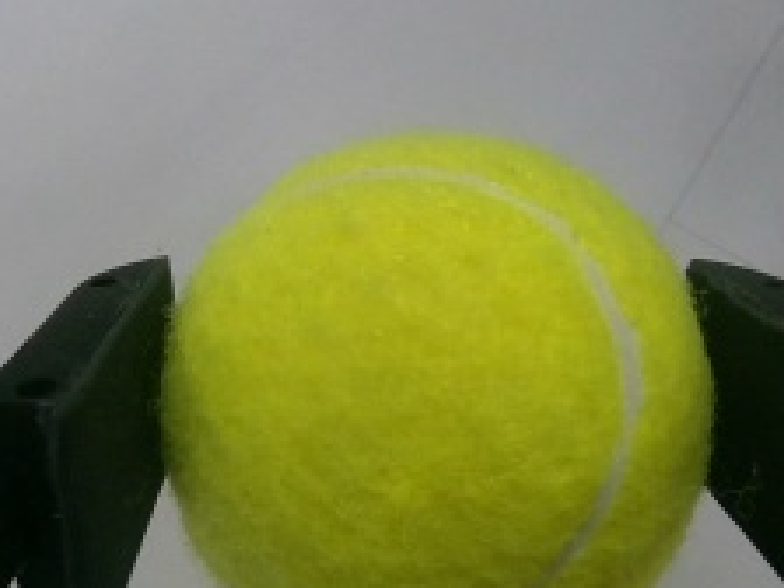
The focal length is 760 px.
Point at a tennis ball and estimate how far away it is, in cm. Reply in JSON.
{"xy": [435, 390], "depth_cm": 7.9}
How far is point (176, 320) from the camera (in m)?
0.099
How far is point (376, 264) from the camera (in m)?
0.083
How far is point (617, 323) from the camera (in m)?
0.083
